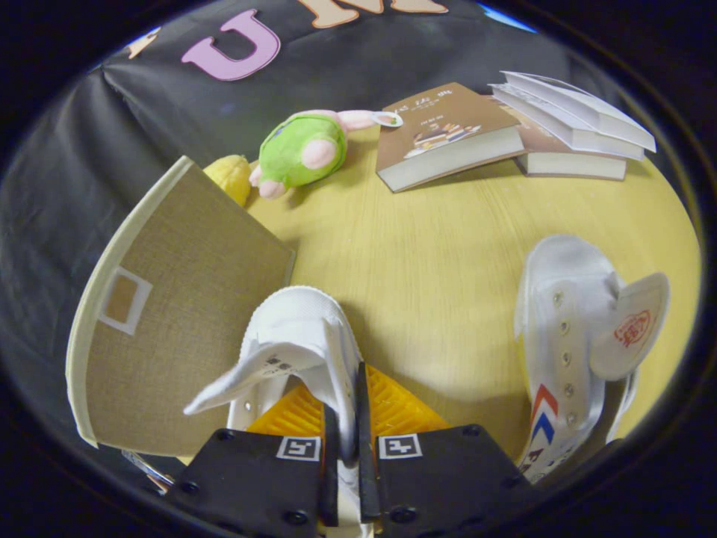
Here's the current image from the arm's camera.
Report the point-to-point distance between the brown book seen at (440, 134) and point (412, 235). (Unit: metres) Number only.
0.132
Report the point-to-point distance between the wooden table seen at (433, 253) and point (343, 213). (Unit: metres) Number only.
0.130
Report the point-to-point distance between point (511, 211) and point (500, 398). (Unit: metres) Number only.
0.184
Report the point-to-point distance between point (340, 237) and point (180, 383). (Unit: metres) Number only.
0.222
Estimate how far from the lens the brown book seen at (440, 134) is. (Unit: metres) Number only.
0.213
checking depth order, point (511, 211) or point (500, 398) nearer the camera?
point (500, 398)
